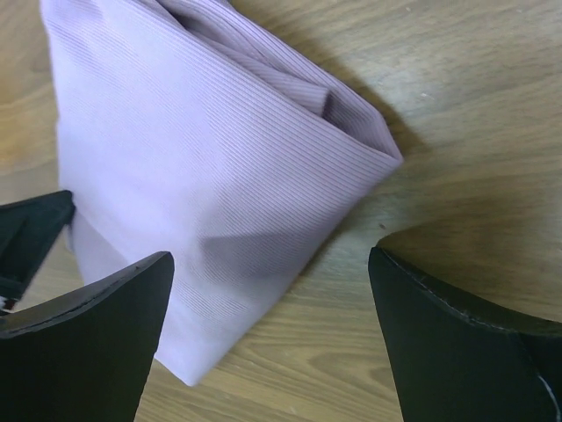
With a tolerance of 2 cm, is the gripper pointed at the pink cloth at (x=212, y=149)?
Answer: no
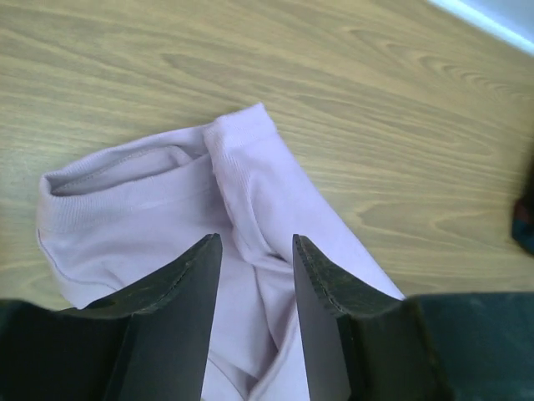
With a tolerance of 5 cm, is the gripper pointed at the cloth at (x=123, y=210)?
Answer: no
